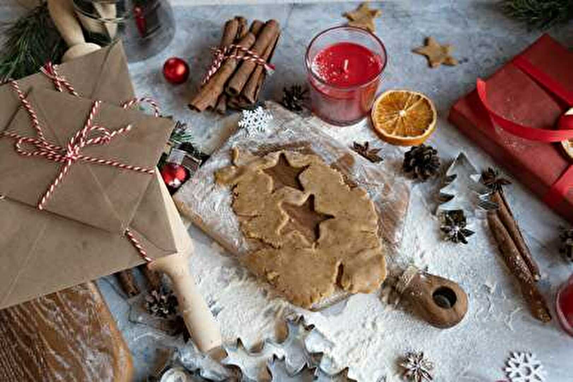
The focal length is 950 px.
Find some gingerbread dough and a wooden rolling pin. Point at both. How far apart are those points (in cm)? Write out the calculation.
Gingerbread dough: at (305, 225), depth ~ 87.8 cm
Wooden rolling pin: at (187, 284), depth ~ 81.9 cm
Difference in the image plane ~ 11.4 cm
Depth difference = 87.8 - 81.9 = 5.9 cm
Total distance = sqrt(difference in the image plane**2 + depth difference**2) = sqrt(11.4**2 + 5.9**2) = 12.8 cm
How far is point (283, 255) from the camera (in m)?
0.856
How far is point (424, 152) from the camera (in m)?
0.904
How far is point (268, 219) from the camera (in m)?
0.873
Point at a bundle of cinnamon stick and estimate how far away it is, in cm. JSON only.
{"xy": [515, 252], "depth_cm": 87.5}
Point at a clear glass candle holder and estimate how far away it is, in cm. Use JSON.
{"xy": [338, 94], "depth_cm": 90.4}
